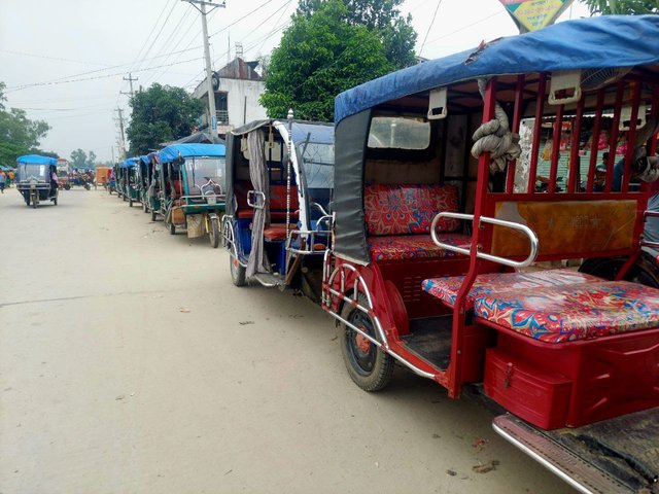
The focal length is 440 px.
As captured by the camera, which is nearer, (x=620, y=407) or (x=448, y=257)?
(x=620, y=407)

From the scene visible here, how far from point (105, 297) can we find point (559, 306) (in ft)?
18.6

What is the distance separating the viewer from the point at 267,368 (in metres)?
3.96

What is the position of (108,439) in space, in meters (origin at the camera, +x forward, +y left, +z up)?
(2.91, 1.46, -1.28)

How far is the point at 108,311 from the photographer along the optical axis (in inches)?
215

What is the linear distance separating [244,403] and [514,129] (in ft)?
8.77

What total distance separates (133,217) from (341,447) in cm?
1564

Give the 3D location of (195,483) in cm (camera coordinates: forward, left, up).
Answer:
(251, 77, -135)

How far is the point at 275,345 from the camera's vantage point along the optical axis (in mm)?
4488

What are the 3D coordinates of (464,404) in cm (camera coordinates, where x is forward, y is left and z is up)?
(331, -102, -119)

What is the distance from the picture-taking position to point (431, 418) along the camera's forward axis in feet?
10.3

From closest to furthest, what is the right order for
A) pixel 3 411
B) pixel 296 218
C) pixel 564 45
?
pixel 564 45, pixel 3 411, pixel 296 218

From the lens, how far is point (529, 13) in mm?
6031

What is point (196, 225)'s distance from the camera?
34.4ft

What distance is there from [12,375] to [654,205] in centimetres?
686

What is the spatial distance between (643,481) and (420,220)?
2.76m

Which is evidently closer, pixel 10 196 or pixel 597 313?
pixel 597 313

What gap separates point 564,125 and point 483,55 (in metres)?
2.91

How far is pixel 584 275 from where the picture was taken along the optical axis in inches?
124

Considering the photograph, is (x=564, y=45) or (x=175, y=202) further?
(x=175, y=202)

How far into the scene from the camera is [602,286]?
2.73 metres

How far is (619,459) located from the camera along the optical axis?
193 centimetres

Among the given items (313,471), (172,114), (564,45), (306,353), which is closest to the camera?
(564,45)
